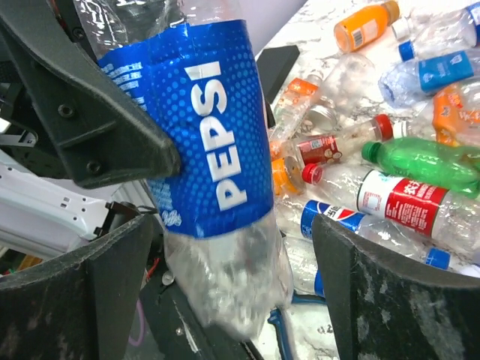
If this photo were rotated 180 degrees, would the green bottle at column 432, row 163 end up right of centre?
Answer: no
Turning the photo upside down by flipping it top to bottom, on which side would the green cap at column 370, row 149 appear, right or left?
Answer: right
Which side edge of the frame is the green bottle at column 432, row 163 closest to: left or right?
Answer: right
